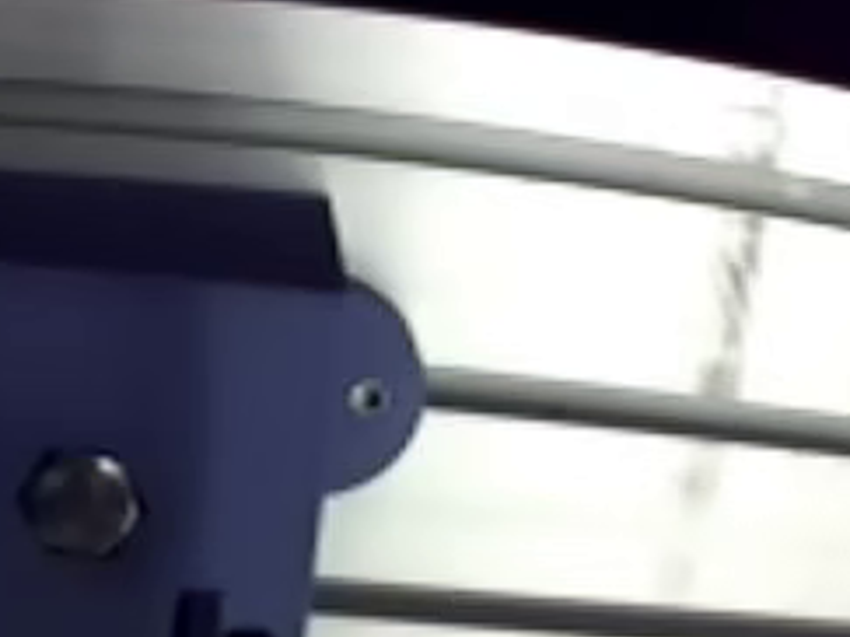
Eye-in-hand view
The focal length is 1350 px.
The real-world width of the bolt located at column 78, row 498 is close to 18 mm.
